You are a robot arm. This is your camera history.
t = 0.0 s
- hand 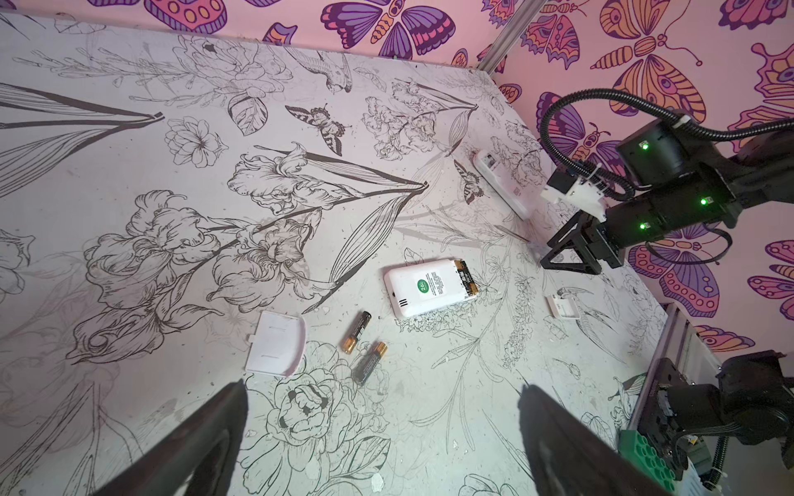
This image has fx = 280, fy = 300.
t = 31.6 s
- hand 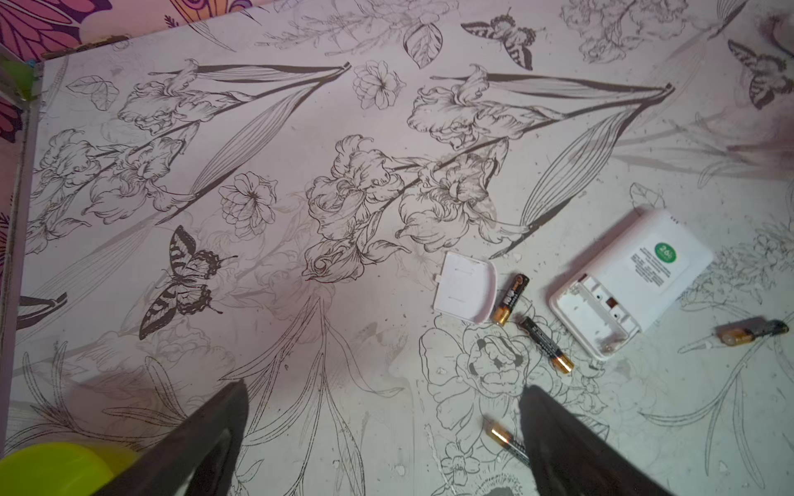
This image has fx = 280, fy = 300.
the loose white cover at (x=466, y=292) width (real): 48 mm
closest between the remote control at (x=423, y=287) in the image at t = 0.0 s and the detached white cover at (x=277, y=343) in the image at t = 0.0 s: The detached white cover
